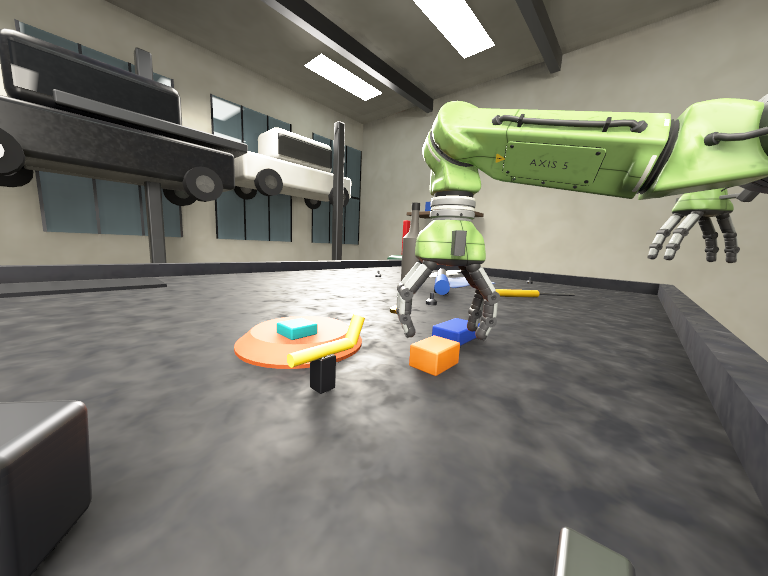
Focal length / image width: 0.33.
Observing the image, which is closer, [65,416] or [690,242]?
[65,416]

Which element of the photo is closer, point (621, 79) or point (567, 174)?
point (567, 174)

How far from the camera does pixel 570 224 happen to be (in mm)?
3351

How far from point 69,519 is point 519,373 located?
0.476 meters

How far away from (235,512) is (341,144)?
4.406 m

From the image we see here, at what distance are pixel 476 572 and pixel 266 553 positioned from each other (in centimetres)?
12.4

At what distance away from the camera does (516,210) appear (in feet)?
12.258

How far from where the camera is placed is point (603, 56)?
9.935 feet

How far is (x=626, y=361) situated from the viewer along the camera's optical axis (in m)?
0.501

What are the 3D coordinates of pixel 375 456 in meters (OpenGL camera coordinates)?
(-0.008, -0.149, -0.249)

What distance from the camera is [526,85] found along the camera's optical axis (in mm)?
3537

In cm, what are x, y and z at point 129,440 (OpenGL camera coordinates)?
(-23.0, -13.8, -25.4)

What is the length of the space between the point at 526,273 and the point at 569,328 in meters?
1.188

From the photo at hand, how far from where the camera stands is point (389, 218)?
5202mm

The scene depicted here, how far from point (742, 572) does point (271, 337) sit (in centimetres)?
49.9

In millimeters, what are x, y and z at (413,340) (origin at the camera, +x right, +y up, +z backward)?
(58, -104, -558)

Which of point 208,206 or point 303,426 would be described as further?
point 208,206

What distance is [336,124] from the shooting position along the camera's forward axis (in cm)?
394.2

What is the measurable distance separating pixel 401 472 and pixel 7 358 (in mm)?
577

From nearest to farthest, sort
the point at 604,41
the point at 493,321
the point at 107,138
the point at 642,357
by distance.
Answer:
the point at 493,321 < the point at 642,357 < the point at 107,138 < the point at 604,41

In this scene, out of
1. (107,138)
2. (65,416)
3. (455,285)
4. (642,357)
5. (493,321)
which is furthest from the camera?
(107,138)

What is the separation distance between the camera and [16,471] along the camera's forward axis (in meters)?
0.137

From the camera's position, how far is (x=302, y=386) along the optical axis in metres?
0.362
